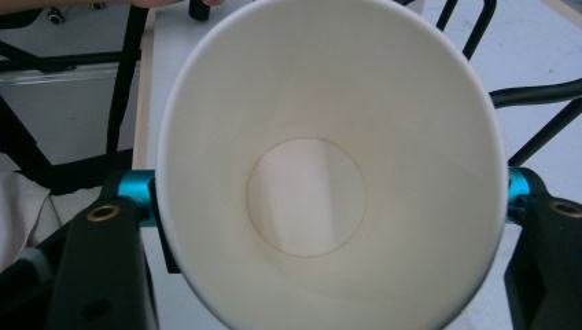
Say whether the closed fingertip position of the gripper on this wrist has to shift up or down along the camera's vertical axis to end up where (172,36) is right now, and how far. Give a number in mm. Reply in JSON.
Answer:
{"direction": "up", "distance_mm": 156}

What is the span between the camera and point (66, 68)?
1362 mm

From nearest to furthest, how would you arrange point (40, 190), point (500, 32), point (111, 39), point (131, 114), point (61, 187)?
point (500, 32) → point (40, 190) → point (61, 187) → point (131, 114) → point (111, 39)

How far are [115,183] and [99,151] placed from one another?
1244 mm

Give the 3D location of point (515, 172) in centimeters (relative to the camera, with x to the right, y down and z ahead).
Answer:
(6.5, 0.2, 8.6)

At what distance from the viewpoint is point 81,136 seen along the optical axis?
1.17m

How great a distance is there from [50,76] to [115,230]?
5.712ft

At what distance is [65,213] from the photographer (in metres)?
0.37

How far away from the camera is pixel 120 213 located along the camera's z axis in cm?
6.8

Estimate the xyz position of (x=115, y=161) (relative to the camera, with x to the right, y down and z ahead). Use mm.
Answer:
(-292, -5, 495)

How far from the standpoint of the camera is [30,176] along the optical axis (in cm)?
48.7

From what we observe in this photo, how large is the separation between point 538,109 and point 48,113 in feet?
5.21

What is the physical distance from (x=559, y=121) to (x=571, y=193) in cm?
13.2

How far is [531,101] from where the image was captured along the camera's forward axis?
0.10 meters

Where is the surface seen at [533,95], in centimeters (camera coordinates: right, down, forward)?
(8.4, -2.4, 10.2)

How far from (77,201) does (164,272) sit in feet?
0.92

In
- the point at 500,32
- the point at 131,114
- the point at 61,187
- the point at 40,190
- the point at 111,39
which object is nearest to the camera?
the point at 500,32

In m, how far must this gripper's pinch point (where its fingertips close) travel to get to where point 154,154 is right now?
0.18

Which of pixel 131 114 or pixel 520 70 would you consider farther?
pixel 131 114

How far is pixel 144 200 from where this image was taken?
7.9 cm

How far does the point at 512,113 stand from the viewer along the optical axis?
0.28 meters

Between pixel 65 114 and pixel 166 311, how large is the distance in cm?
140.1

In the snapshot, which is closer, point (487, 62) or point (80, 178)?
point (487, 62)

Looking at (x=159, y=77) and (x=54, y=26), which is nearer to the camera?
(x=159, y=77)

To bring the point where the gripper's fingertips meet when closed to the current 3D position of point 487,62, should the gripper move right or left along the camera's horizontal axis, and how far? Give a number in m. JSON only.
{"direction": "right", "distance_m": 0.205}

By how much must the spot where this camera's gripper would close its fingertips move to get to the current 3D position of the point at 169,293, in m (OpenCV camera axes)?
(-0.085, 0.074, 0.073)

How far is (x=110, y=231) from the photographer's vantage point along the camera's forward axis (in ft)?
0.20
